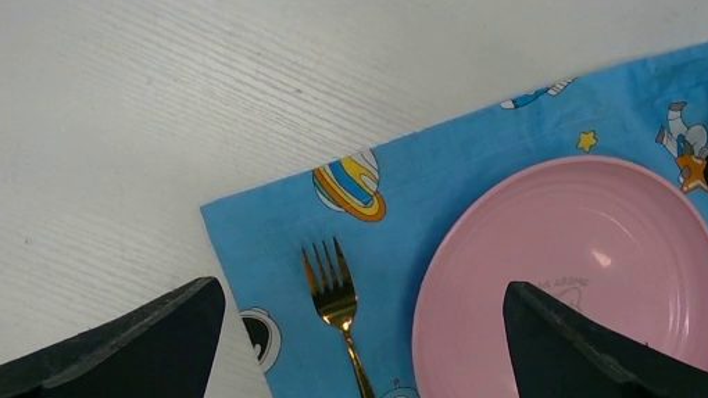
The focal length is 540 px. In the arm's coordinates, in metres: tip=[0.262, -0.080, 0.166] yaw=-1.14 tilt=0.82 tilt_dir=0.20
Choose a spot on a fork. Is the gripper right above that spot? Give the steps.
Fork: at (335, 297)
Where the gripper would land: (307, 235)
Error right in the image ≈ 0.015 m
Error up in the image ≈ -0.034 m
Image right, in the arm's axes = (cos(yaw), sin(yaw)) = (cos(-1.14), sin(-1.14)) = (0.418, -0.909)
Image up, in the arm's axes = (-sin(yaw), cos(yaw)) = (0.909, 0.418)
Move = error right × image right + error up × image up = 0.015 × (0.418, -0.909) + (-0.034) × (0.909, 0.418) = (-0.025, -0.028) m
Goal = tip + move = (0.262, -0.080) + (-0.025, -0.028) = (0.237, -0.108) m
Length of the move = √((-0.025)² + (-0.028)²) = 0.038 m
Lined up (within 0.02 m)? 0.038 ≥ 0.02, so no
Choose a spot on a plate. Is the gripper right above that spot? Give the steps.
Plate: at (590, 228)
Where the gripper would land: (307, 235)
Error right in the image ≈ 0.168 m
Error up in the image ≈ 0.002 m
Image right, in the arm's axes = (cos(yaw), sin(yaw)) = (cos(-1.14), sin(-1.14)) = (0.418, -0.909)
Image up, in the arm's axes = (-sin(yaw), cos(yaw)) = (0.909, 0.418)
Move = error right × image right + error up × image up = 0.168 × (0.418, -0.909) + 0.002 × (0.909, 0.418) = (0.072, -0.152) m
Goal = tip + move = (0.262, -0.080) + (0.072, -0.152) = (0.334, -0.232) m
Length of the move = √(0.072² + (-0.152)²) = 0.168 m
Lined up (within 0.02 m)? 0.168 ≥ 0.02, so no
